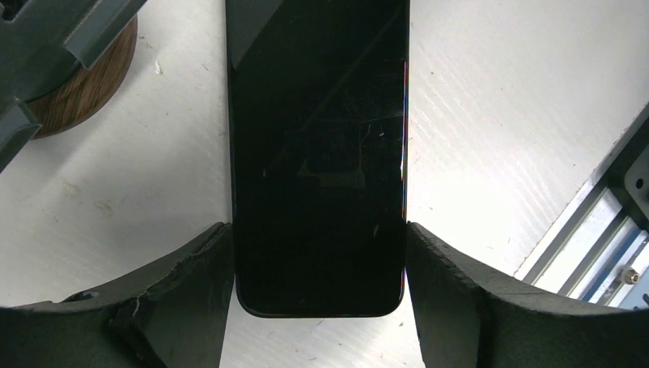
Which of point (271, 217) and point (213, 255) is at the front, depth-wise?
point (213, 255)
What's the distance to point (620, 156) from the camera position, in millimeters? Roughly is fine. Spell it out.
two hundred eleven millimetres
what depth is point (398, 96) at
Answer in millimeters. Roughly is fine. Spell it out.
one hundred forty-three millimetres
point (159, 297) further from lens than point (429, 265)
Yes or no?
no
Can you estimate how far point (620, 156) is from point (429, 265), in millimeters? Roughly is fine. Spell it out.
one hundred seventy-nine millimetres
